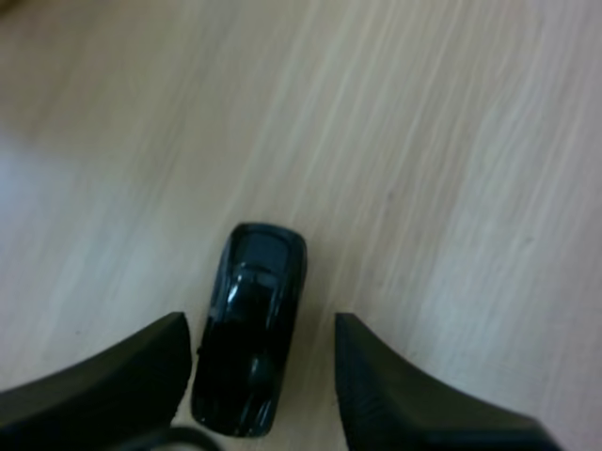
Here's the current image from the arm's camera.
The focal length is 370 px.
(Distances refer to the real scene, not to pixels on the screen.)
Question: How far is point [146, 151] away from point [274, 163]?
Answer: 4.9 centimetres

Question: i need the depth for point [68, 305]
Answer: 13.2 centimetres

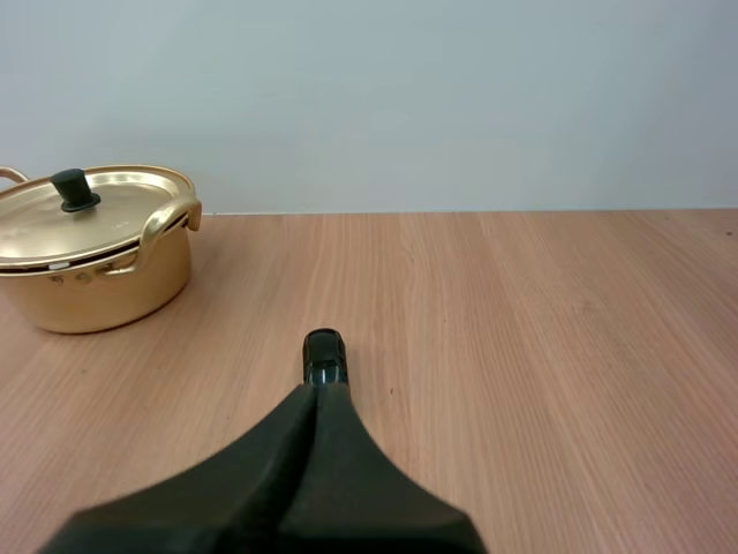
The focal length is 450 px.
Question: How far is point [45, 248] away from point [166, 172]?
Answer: 13.0 centimetres

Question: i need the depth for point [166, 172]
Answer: 39.3 centimetres

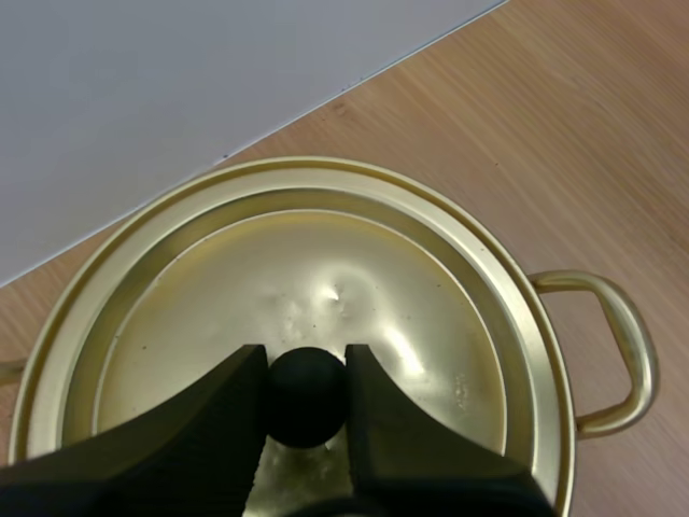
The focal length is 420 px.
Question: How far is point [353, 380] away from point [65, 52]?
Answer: 24.9 centimetres

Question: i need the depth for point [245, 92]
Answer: 23.7 centimetres

